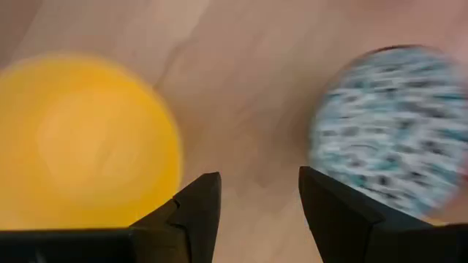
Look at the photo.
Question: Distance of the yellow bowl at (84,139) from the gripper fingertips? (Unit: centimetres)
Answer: It measures 14.8 centimeters.

